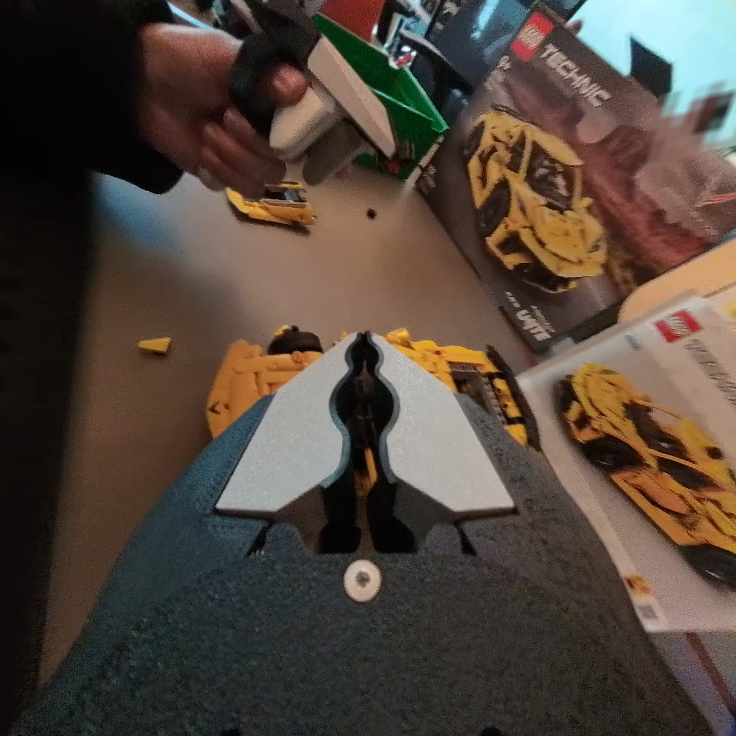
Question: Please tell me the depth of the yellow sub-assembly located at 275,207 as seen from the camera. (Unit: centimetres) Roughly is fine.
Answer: 34 centimetres

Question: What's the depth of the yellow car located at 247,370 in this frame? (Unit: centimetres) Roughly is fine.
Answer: 20 centimetres

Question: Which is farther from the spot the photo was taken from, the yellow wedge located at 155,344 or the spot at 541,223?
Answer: the spot at 541,223

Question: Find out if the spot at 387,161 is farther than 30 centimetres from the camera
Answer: no

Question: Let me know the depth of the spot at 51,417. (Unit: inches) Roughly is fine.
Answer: 7 inches

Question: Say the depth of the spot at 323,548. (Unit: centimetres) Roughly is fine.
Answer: 21 centimetres

